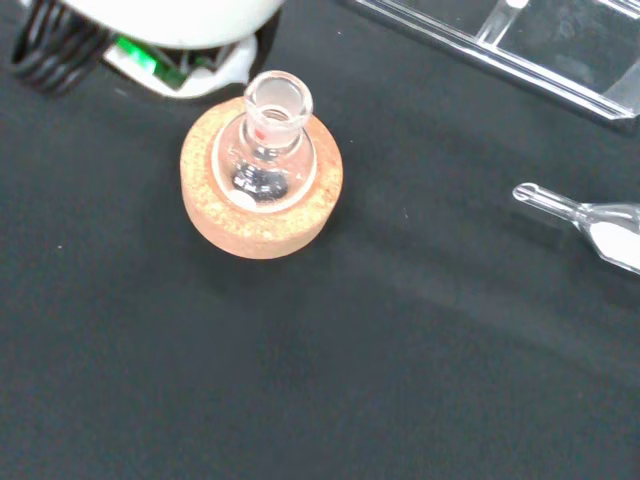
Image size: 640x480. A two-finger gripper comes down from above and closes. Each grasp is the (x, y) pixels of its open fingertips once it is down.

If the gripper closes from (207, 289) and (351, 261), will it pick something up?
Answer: No

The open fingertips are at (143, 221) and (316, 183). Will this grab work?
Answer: No

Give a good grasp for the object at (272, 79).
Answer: [[188, 105], [350, 142]]

